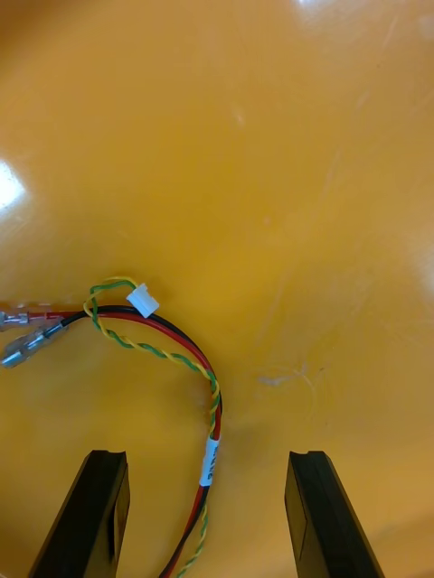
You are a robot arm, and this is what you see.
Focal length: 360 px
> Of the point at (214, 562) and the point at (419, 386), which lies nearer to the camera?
Of the point at (214, 562) and the point at (419, 386), the lower depth value goes to the point at (419, 386).
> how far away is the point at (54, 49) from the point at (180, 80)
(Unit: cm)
The estimated distance from the point at (54, 49) to the point at (180, 80) is 3.0 cm.
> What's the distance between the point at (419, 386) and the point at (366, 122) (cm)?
The straight-line distance between the point at (419, 386) and the point at (366, 122) is 9.0 cm.
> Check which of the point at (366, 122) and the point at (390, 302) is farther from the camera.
From the camera's viewpoint, the farther of the point at (366, 122) and the point at (390, 302) is the point at (390, 302).
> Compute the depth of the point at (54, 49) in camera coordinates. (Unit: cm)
The scene depth at the point at (54, 49) is 8.2 cm.
